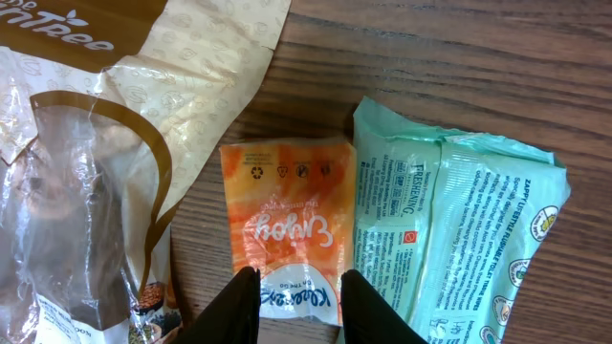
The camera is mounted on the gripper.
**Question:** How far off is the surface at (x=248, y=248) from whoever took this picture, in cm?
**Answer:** 12.4 centimeters

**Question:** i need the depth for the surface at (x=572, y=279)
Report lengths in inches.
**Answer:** 5.5 inches

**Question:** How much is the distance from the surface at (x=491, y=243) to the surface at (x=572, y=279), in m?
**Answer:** 0.065 meters

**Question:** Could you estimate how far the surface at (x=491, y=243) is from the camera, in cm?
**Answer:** 11.3 centimeters

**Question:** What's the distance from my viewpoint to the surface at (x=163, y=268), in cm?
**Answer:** 15.1 centimeters

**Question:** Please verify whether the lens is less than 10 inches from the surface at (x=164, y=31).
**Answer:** Yep

